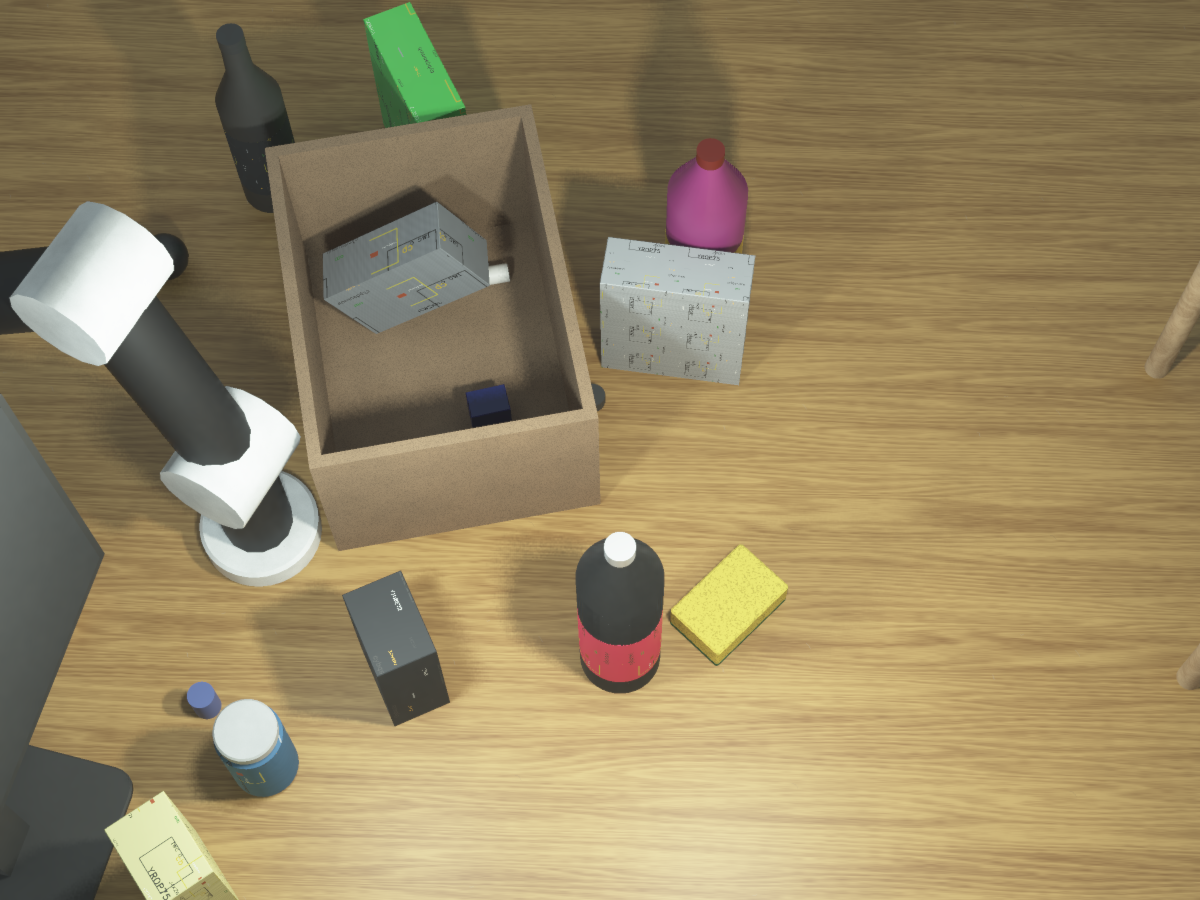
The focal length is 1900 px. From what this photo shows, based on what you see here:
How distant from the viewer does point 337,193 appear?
2.19m

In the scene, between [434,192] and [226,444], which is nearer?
[226,444]

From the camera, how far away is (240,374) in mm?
2231

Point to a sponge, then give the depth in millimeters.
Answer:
[728,604], 2059 millimeters

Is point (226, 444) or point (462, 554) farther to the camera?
point (462, 554)

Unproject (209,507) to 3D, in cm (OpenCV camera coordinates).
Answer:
(-40.2, 5.9, 195.1)

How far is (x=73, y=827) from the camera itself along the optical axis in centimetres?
199.2

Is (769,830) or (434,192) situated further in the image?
(434,192)

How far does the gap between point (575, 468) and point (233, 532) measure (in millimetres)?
377

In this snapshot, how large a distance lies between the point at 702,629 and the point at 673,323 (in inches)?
13.43

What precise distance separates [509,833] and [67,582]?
52.4 cm

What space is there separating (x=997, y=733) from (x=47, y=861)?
1011 millimetres

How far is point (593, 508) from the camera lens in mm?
2153

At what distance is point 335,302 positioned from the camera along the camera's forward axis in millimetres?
2179

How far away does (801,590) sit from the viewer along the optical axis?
6.916 feet

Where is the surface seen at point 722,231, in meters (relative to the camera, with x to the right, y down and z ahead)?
(0.133, -0.237, 2.056)

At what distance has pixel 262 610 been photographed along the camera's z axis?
2.10 metres

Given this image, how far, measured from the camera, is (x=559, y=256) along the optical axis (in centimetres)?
204.0

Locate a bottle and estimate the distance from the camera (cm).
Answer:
[620, 613], 184.4 cm
